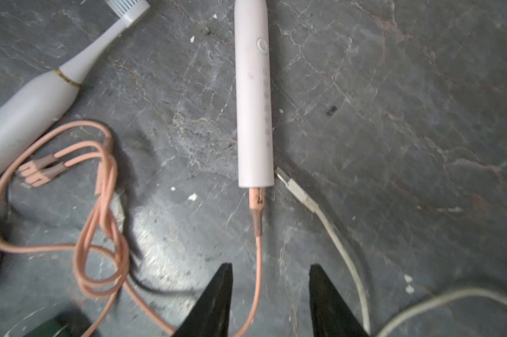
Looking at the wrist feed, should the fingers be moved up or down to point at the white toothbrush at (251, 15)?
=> up
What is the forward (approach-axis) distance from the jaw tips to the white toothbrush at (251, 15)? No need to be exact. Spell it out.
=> nine centimetres
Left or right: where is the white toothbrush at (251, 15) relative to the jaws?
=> left
